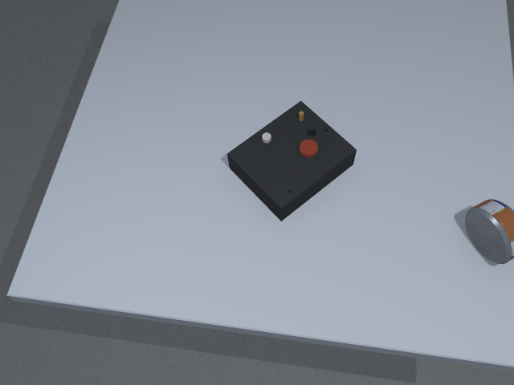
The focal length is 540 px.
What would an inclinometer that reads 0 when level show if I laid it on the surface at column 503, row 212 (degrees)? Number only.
12
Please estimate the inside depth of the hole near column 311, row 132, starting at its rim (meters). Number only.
0.02
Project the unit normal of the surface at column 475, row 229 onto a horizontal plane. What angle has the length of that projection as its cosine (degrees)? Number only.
0
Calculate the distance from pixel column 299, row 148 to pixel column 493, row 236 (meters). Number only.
0.29
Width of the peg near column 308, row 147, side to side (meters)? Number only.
0.03
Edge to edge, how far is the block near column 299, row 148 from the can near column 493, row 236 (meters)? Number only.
0.18
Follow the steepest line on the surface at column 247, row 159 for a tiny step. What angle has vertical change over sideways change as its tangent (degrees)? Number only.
0
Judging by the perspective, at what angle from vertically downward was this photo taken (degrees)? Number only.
29
